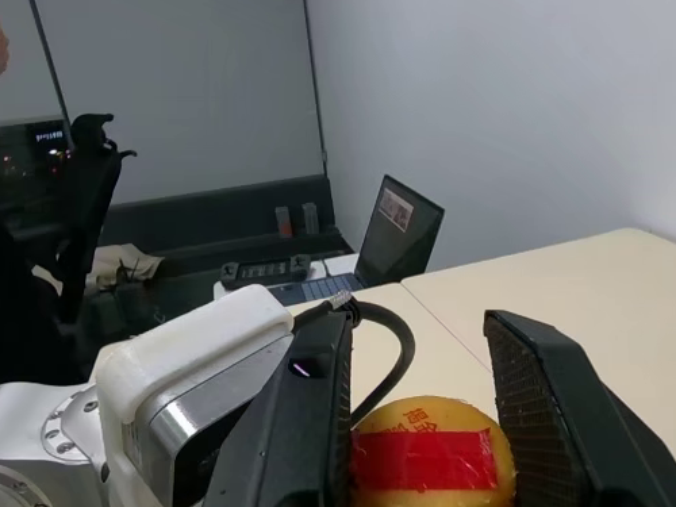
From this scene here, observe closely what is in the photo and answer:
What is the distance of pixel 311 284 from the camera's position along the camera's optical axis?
1039mm

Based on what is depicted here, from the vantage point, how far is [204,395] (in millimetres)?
112

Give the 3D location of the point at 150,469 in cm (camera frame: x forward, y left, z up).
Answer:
(11.3, 4.0, -4.7)

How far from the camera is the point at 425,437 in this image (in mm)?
81

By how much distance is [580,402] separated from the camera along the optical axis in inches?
2.66

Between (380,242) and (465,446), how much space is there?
986mm

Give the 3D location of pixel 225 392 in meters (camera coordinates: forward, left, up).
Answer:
(0.113, 0.024, -0.030)

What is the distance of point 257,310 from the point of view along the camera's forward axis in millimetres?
128

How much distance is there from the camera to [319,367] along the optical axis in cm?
7.5

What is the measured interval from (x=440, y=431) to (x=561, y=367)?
0.070ft

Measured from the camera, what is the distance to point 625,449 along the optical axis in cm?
6.1

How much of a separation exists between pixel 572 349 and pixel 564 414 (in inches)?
0.56

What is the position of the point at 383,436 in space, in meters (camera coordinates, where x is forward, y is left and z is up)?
(0.083, -0.007, -0.029)

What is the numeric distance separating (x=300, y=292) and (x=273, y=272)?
0.097 metres

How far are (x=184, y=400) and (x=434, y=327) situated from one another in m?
0.491

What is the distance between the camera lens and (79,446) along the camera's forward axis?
0.196m

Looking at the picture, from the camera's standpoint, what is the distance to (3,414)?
211 mm

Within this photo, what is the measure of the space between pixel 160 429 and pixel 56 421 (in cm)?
12.8
